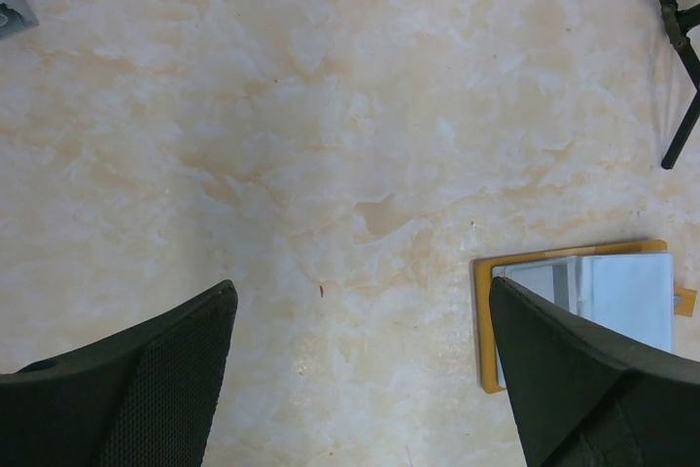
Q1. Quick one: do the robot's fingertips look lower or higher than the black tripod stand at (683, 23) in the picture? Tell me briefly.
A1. The robot's fingertips are lower in the picture.

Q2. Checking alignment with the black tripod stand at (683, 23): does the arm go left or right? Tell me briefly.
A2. The black tripod stand? right.

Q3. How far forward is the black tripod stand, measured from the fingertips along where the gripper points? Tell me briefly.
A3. It's 238 millimetres.

